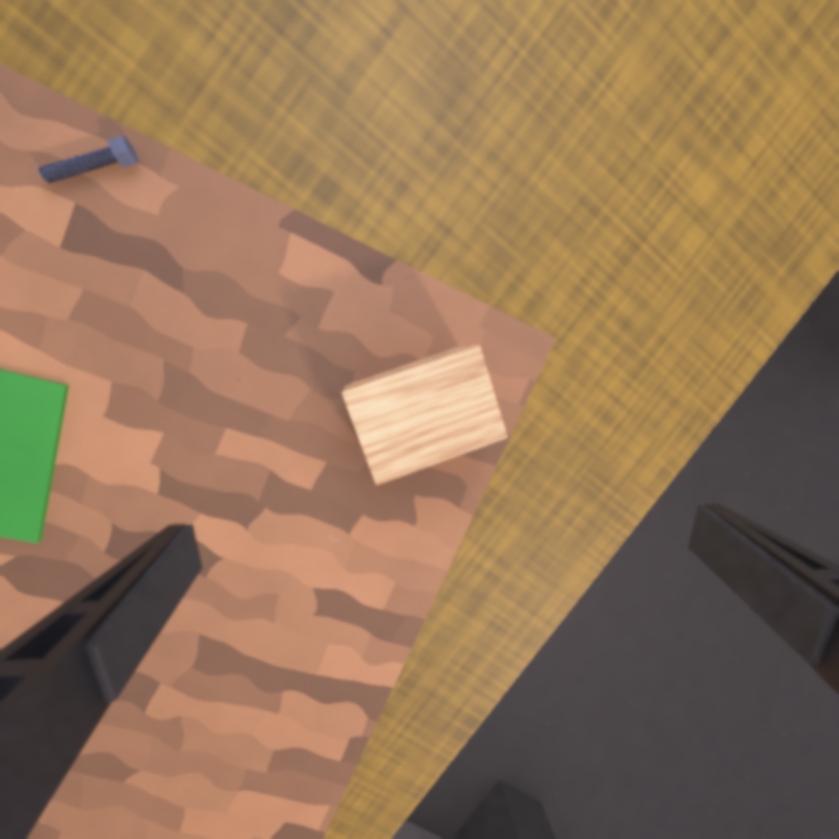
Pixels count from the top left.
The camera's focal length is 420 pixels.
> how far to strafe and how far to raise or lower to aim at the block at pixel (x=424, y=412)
0.1 centimeters to the left / 0.3 centimeters up
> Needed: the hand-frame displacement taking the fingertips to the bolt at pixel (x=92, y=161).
12.9 centimeters to the left / 9.5 centimeters up / 11.5 centimeters forward
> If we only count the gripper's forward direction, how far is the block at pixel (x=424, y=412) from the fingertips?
Around 7.7 centimeters
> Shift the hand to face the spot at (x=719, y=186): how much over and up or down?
14.6 centimeters to the right / 9.4 centimeters up
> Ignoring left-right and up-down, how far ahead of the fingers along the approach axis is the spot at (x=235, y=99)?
Around 13.1 centimeters
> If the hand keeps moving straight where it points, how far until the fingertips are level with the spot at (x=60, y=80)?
Around 12.6 centimeters
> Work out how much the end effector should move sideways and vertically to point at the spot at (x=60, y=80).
14.1 centimeters to the left / 12.5 centimeters up
